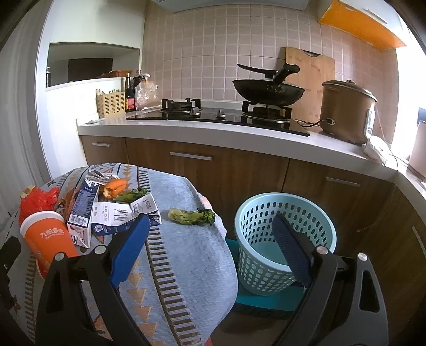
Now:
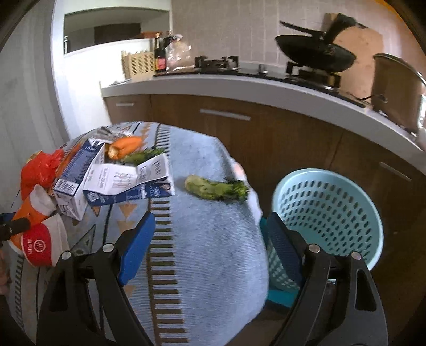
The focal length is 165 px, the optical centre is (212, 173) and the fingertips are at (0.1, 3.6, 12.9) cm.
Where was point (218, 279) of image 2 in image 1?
[203, 274]
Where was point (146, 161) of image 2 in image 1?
[137, 200]
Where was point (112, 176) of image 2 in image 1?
[112, 212]
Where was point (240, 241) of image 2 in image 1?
[213, 249]
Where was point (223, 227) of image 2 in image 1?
[200, 241]
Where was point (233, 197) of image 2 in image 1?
[204, 221]
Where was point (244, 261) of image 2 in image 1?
[218, 261]
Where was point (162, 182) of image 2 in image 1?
[153, 215]
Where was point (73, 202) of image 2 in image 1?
[85, 233]
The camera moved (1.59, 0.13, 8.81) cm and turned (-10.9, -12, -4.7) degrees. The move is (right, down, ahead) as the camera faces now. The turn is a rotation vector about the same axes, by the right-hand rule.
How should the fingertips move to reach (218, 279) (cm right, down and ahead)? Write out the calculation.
In image 1: (203, 274)
Lens distortion: too large to triangulate
Depth by eye ≈ 13.6 cm
Right of the camera ≈ 0.7 cm
Down from the camera ≈ 10.3 cm
From the fingertips = (right, down, depth) - fingertips = (0.7, 10.3, 13.6) - (0.1, 3.6, 12.9) = (0.6, 6.7, 0.7) cm
Between the fingers? no
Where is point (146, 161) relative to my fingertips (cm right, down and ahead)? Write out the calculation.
In image 1: (137, 200)
Lens distortion: too large to triangulate
Depth by eye ≈ 22.5 cm
Right of the camera ≈ -9.5 cm
Down from the camera ≈ -1.6 cm
From the fingertips = (right, down, depth) - fingertips = (-9.5, -1.6, 22.5) - (0.1, 3.6, 12.9) = (-9.6, -5.2, 9.6) cm
Between the fingers? no
